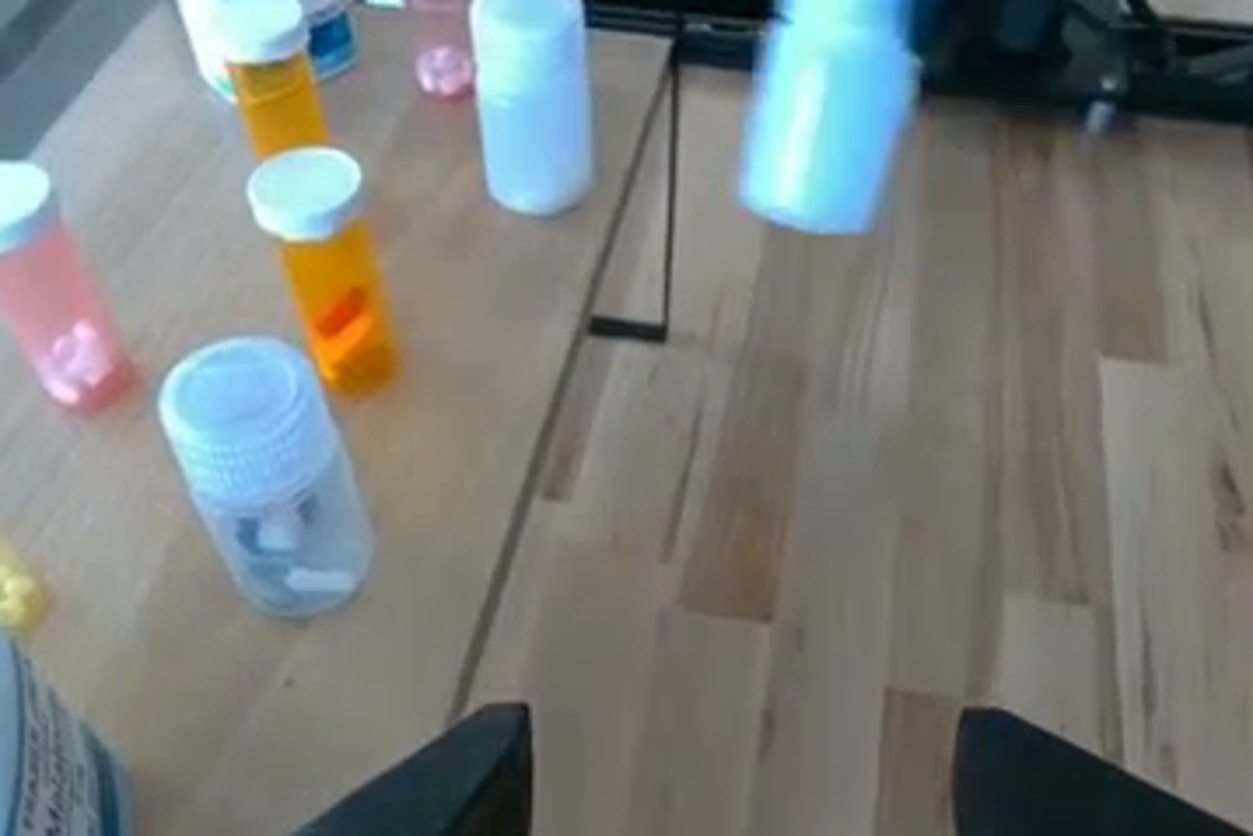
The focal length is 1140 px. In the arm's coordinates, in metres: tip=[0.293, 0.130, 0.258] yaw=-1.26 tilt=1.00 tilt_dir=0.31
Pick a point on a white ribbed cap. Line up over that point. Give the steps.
White ribbed cap: pixel (246, 418)
Going straight down, the gripper lands: below the picture
Error right in the picture ≈ -0.093 m
Error up in the picture ≈ 0.110 m
Picture right, in the arm's axes = (cos(yaw), sin(yaw)) = (cos(-1.26), sin(-1.26)) = (0.306, -0.952)
Picture up, in the arm's axes = (-sin(yaw), cos(yaw)) = (0.952, 0.306)
Move = error right · picture right + error up · picture up = -0.093 · (0.306, -0.952) + 0.110 · (0.952, 0.306) = (0.076, 0.122) m
Goal = tip + move = (0.293, 0.130) + (0.076, 0.122) = (0.369, 0.252) m
Distance to move = √(0.076² + 0.122²) = 0.144 m
Lined up to begin with (within 0.02 m)? 0.144 ≥ 0.02, so no
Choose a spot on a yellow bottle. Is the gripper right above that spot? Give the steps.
Yellow bottle: pixel (309, 183)
Going straight down, the gripper lands: below the picture
Error right in the picture ≈ -0.094 m
Error up in the picture ≈ 0.186 m
Picture right, in the arm's axes = (cos(yaw), sin(yaw)) = (cos(-1.26), sin(-1.26)) = (0.306, -0.952)
Picture up, in the arm's axes = (-sin(yaw), cos(yaw)) = (0.952, 0.306)
Move = error right · picture right + error up · picture up = -0.094 · (0.306, -0.952) + 0.186 · (0.952, 0.306) = (0.148, 0.146) m
Goal = tip + move = (0.293, 0.130) + (0.148, 0.146) = (0.441, 0.276) m
Distance to move = √(0.148² + 0.146²) = 0.208 m
Lined up (within 0.02 m)? 0.208 ≥ 0.02, so no
